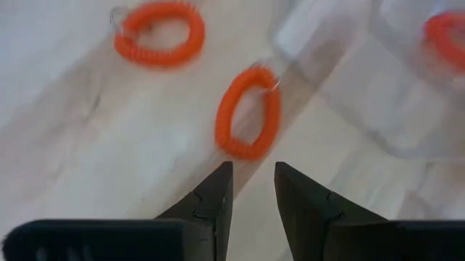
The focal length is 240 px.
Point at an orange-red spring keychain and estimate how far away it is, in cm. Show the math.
Location: (257, 76)
Opposite edges: (234, 156), (267, 68)
Size in the image = sqrt((267 - 234)**2 + (156 - 68)**2) = 94 px
True size ~ 6.4 cm
Distance from the camera = focal length * true size / size in the image = 240 * 6.4 / 94 = 16.3 cm
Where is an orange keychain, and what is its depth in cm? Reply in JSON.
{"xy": [447, 22], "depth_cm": 18.8}
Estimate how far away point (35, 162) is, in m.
0.13
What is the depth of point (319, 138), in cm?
16.0
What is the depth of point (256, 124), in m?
0.15
